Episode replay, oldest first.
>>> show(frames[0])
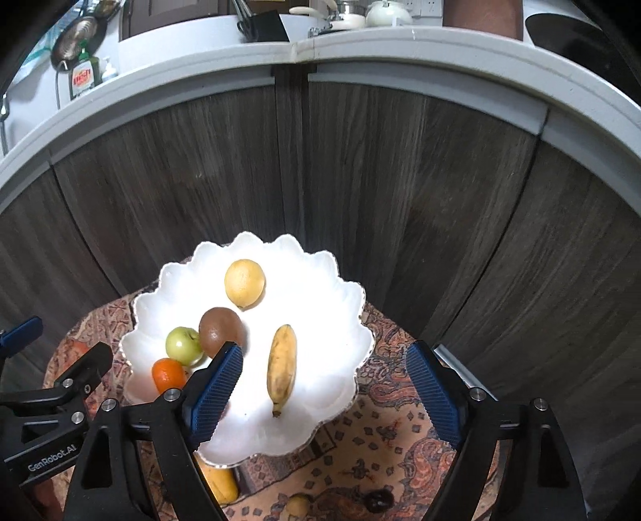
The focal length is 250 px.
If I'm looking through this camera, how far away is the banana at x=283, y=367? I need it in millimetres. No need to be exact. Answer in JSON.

{"result_mm": 243}

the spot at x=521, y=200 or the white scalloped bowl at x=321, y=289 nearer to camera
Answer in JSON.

{"result": "spot at x=521, y=200"}

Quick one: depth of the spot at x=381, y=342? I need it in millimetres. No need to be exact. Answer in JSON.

{"result_mm": 294}

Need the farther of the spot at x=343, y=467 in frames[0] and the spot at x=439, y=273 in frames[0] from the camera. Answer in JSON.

{"result": "spot at x=439, y=273 in frames[0]"}

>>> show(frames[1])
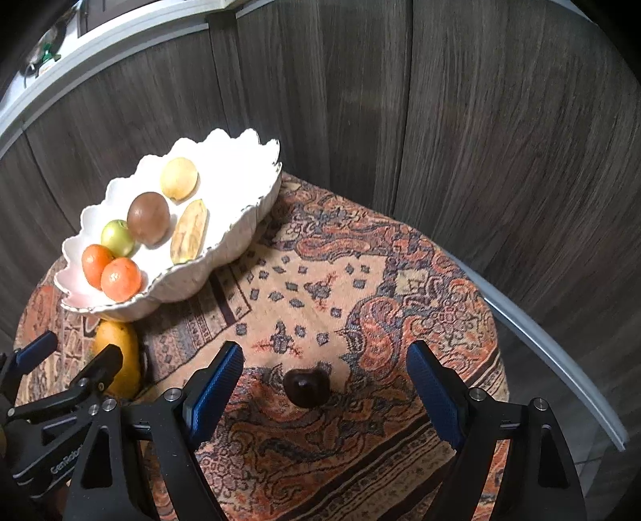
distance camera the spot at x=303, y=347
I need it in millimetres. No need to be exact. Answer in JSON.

{"result_mm": 165}

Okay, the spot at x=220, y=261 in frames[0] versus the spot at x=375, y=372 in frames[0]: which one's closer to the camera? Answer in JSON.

{"result": "spot at x=375, y=372 in frames[0]"}

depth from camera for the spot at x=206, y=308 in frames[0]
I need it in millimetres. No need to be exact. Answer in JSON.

{"result_mm": 310}

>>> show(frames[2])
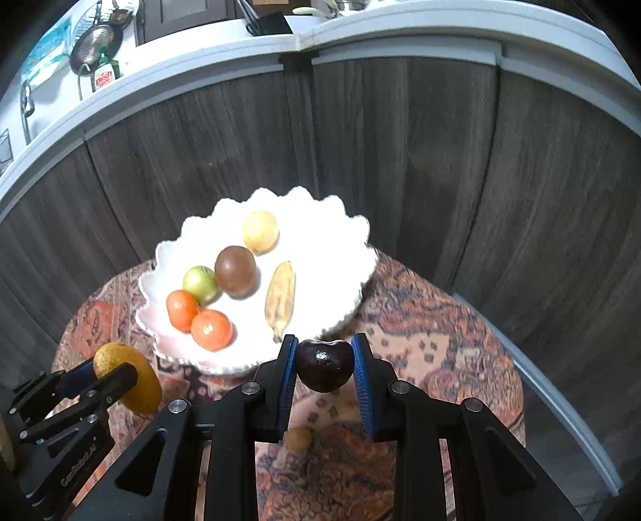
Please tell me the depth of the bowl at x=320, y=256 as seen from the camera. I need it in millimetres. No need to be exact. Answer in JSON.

{"result_mm": 320}

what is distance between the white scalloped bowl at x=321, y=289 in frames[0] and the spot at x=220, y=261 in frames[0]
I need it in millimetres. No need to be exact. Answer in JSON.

{"result_mm": 148}

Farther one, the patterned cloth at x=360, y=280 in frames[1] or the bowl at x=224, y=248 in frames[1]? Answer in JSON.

{"result": "patterned cloth"}

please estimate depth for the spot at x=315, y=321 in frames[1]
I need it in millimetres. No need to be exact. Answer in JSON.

{"result_mm": 175}

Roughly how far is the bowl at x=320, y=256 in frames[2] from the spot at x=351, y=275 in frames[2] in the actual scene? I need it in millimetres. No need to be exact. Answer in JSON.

{"result_mm": 71}

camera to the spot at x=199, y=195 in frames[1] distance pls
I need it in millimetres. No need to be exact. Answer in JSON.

{"result_mm": 288}

